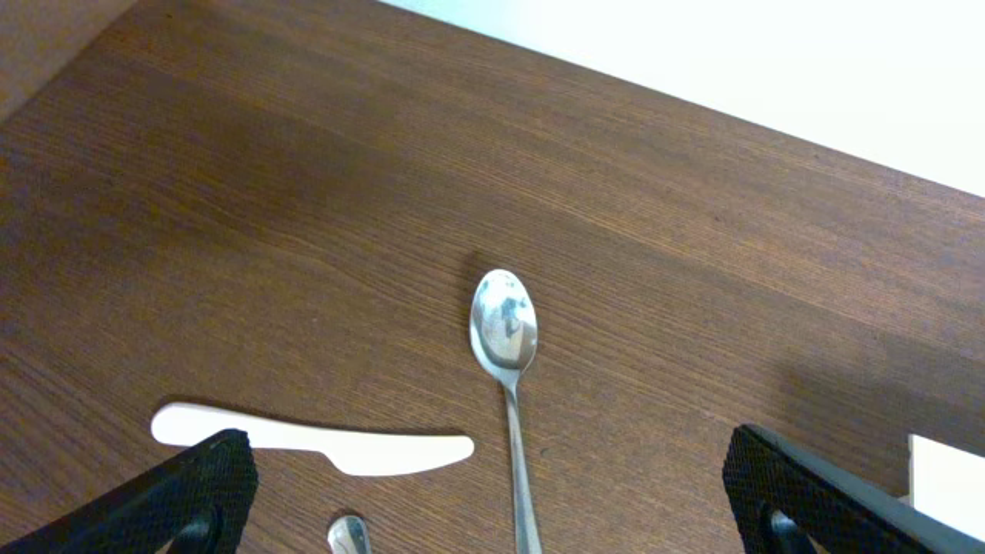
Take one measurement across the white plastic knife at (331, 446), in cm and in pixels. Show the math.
Real span: about 17.0 cm
Edges: (151, 425), (458, 461)
Span in pixels = sqrt((458 - 151)^2 + (461 - 425)^2) = 309 px
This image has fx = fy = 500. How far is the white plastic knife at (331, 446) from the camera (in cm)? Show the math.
Distance = focal length * real span / span in pixels = 500 * 17.0 / 309 = 27.5 cm
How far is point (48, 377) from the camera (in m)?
0.281
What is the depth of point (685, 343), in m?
0.318
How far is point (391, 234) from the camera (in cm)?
33.8
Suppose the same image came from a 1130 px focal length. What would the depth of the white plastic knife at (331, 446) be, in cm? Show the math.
Distance = focal length * real span / span in pixels = 1130 * 17.0 / 309 = 62.2 cm
